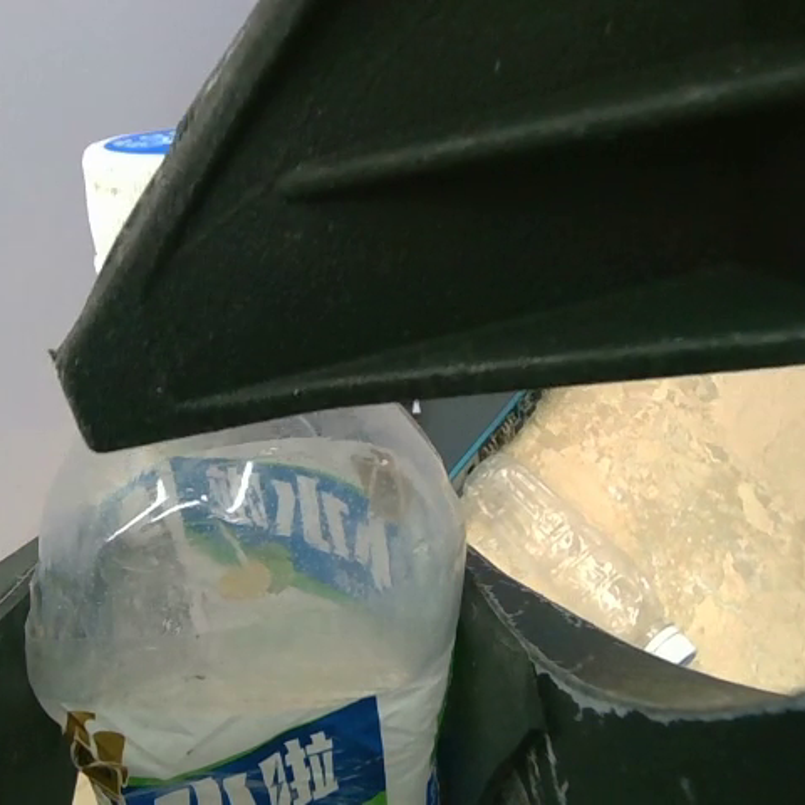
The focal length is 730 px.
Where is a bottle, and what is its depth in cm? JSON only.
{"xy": [247, 577], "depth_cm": 9.2}
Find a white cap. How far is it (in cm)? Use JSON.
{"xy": [673, 638], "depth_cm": 50.2}
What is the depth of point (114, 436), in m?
0.079
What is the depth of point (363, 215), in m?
0.073
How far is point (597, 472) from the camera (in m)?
0.653
